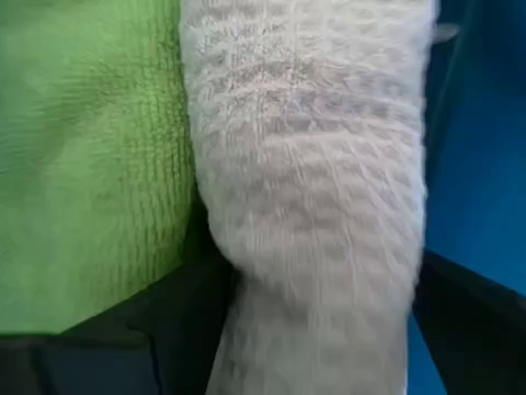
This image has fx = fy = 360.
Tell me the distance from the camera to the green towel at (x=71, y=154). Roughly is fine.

3 inches

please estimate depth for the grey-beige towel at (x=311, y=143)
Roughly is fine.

3 inches

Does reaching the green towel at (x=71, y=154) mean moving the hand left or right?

left

